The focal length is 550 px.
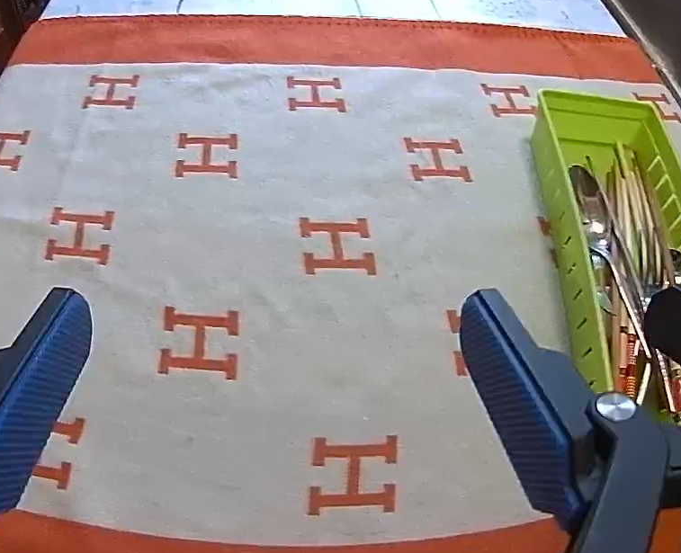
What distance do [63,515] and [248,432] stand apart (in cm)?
11.6

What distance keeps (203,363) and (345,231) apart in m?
0.13

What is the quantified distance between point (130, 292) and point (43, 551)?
0.573 ft

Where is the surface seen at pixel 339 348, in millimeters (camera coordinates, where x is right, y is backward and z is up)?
(0, -334, -44)

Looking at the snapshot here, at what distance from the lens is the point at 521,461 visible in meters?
0.09

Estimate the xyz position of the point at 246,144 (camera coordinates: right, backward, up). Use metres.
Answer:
(-0.071, -0.406, 0.100)

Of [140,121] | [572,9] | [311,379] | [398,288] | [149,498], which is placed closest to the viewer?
[149,498]

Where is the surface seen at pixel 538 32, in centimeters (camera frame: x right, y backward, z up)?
(21.8, -52.2, 24.5)

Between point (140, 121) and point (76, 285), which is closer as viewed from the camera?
point (76, 285)

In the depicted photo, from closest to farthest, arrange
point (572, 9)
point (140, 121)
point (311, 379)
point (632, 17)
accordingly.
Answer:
point (311, 379) < point (140, 121) < point (572, 9) < point (632, 17)

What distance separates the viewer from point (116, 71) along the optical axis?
17.08 inches

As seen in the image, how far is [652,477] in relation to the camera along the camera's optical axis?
0.225 feet

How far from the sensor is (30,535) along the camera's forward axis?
0.25 m

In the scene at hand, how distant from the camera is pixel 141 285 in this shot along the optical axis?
0.34m

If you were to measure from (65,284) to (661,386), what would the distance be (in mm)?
389

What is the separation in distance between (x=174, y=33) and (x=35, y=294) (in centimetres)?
28.7

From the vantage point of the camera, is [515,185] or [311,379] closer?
[311,379]

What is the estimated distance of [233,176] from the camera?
39.1 centimetres

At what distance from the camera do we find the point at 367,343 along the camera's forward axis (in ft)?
1.11

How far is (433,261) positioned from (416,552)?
18.9 cm

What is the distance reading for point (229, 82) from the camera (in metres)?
0.44

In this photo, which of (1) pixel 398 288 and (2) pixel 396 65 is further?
(2) pixel 396 65

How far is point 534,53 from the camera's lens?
50.3cm
